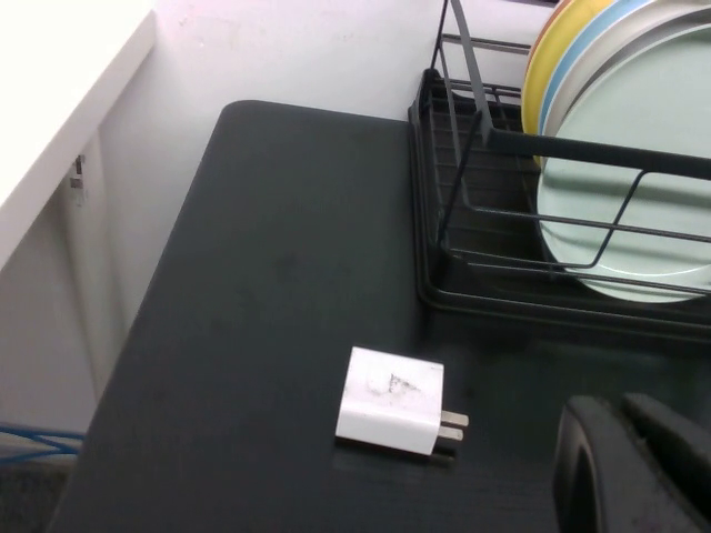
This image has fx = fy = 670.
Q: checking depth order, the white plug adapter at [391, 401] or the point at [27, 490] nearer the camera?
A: The white plug adapter at [391, 401]
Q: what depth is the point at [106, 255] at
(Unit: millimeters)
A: 791 millimeters
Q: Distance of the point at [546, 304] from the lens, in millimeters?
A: 463 millimeters
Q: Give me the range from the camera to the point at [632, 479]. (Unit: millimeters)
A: 83 millimeters
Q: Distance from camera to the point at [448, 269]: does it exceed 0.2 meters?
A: Yes
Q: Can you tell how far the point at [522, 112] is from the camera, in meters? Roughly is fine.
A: 0.54 meters
